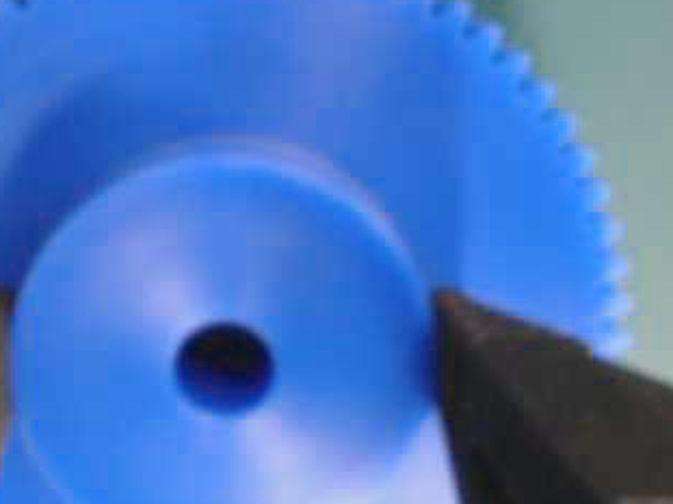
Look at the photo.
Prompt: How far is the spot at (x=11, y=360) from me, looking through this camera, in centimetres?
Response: 14.9 cm

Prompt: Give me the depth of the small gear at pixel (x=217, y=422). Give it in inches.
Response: 6.0 in

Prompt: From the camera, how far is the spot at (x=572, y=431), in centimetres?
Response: 11.5 cm

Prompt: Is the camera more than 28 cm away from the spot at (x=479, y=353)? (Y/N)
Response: N

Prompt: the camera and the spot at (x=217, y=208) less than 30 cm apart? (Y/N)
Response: Y

